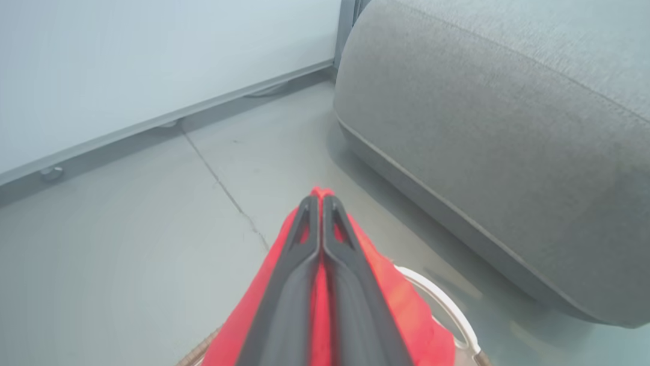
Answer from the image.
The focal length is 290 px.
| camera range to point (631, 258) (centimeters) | 29.1 |
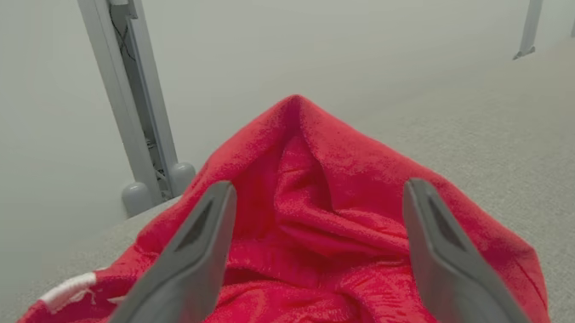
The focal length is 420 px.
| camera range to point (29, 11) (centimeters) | 40.6 |
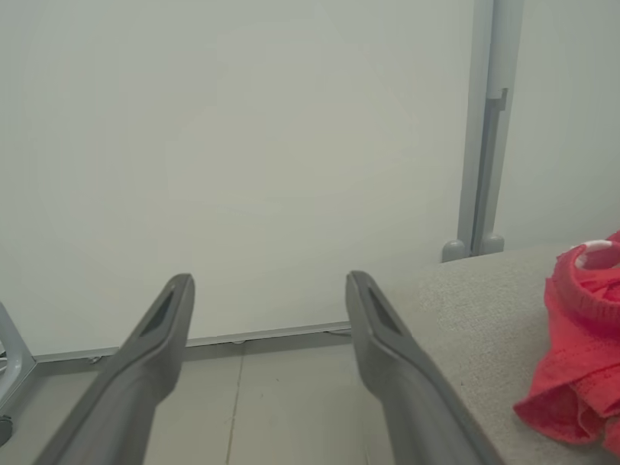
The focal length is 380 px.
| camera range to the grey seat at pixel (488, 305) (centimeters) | 38.1 |
